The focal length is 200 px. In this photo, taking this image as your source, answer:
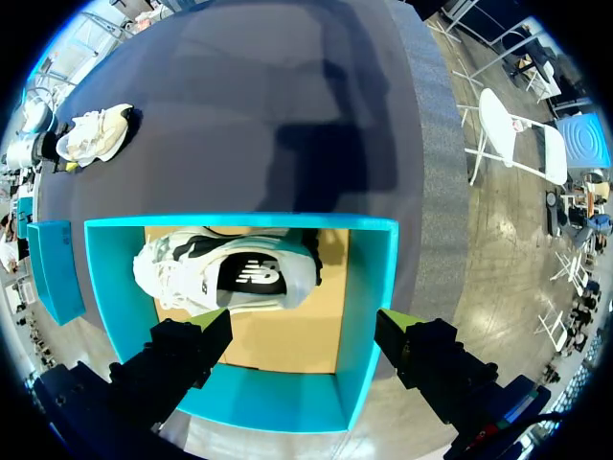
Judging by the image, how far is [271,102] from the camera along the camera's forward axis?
263mm

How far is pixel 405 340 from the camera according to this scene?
0.232 ft

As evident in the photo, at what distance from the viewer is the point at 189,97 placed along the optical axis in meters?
0.258

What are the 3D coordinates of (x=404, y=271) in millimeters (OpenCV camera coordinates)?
(161, 59, 296)

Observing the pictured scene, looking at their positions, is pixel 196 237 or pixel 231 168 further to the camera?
pixel 231 168

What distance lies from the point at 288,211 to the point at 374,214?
0.124 m

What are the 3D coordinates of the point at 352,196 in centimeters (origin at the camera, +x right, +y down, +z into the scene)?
(6.9, -5.4, 28.2)

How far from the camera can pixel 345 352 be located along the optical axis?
26.3 centimetres

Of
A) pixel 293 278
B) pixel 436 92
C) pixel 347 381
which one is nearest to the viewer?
pixel 293 278

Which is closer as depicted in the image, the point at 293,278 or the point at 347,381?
the point at 293,278

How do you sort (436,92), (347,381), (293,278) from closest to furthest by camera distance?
(293,278), (347,381), (436,92)

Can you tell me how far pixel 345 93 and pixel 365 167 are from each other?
12.9 cm

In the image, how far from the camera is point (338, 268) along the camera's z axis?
0.290 meters

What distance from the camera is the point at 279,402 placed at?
24.4 centimetres

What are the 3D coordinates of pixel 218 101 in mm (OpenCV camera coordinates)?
(-142, -222, 261)

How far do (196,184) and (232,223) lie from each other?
18.6 cm

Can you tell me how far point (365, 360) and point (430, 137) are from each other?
1.146ft

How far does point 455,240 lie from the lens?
0.293 meters

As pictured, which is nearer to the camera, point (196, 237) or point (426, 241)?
point (196, 237)

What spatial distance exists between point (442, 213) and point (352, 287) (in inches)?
7.97

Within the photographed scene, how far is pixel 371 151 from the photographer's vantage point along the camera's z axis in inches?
10.77

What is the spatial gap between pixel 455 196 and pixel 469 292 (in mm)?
1401

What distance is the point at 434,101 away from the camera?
261 millimetres
